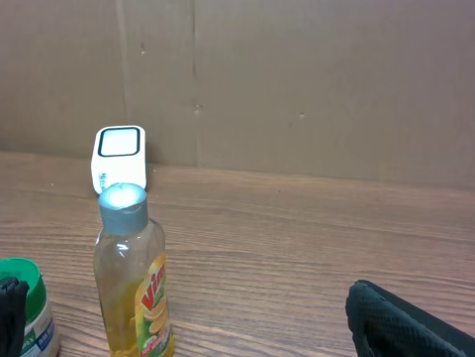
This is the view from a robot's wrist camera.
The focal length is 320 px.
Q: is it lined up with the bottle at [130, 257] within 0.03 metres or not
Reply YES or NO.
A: NO
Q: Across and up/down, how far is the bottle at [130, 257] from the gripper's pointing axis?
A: It's 0.043 metres to the left and 0.064 metres down.
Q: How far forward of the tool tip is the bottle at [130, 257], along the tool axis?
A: Still 0.098 metres.
